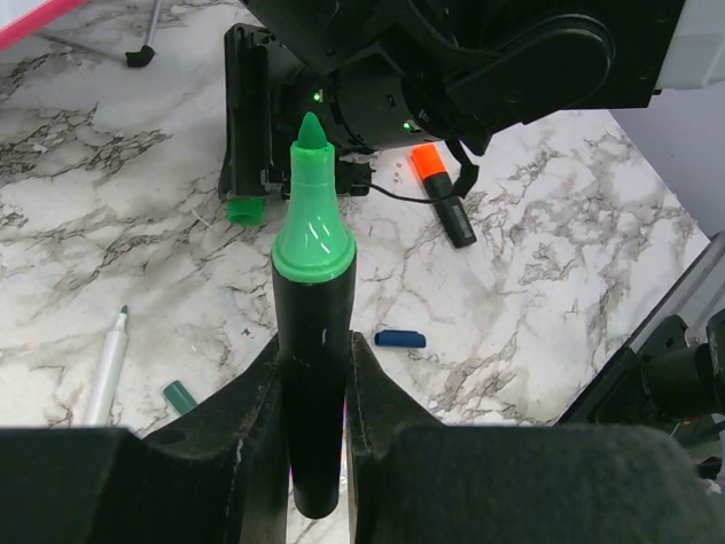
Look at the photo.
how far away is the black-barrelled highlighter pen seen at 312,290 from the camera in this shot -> 3.6 inches
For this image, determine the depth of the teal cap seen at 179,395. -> 12.3 inches
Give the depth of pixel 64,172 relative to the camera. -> 13.5 inches
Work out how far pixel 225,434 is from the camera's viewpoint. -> 2.9 inches
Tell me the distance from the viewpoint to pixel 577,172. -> 23.5 inches
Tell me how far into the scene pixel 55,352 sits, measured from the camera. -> 11.7 inches
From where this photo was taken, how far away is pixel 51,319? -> 12.0 inches
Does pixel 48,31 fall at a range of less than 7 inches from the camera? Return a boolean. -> False
